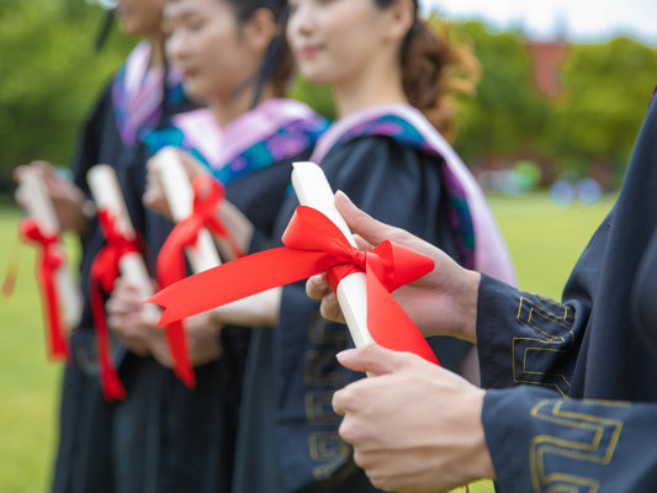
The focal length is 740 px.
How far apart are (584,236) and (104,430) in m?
14.0

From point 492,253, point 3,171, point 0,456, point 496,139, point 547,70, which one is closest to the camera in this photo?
point 492,253

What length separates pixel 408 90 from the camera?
6.62 ft

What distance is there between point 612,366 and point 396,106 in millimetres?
1101

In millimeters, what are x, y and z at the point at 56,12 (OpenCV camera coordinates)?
(-12296, -10544, 33468)

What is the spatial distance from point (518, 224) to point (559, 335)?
1771cm

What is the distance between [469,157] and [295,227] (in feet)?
141

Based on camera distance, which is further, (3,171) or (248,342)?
(3,171)

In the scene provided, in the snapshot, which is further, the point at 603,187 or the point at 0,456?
the point at 603,187

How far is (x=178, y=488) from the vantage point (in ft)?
6.81

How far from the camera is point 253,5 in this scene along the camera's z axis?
90.7 inches

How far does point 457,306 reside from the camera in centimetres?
113

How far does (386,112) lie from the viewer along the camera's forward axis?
179cm

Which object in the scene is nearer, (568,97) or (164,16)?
(164,16)

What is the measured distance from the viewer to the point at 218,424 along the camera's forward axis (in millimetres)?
2104

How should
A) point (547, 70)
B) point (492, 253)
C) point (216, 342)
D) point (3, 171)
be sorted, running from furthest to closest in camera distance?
point (547, 70) → point (3, 171) → point (216, 342) → point (492, 253)

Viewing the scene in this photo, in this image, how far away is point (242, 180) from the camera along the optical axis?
2.21 m

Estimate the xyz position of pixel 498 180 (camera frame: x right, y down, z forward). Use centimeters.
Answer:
(1052, -408, 4579)

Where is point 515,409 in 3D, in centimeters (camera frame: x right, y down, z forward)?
(19, 17, 75)

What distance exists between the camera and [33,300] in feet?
33.1

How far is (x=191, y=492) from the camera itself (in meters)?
2.07

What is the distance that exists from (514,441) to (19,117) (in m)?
32.1

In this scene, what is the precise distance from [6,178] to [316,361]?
1238 inches
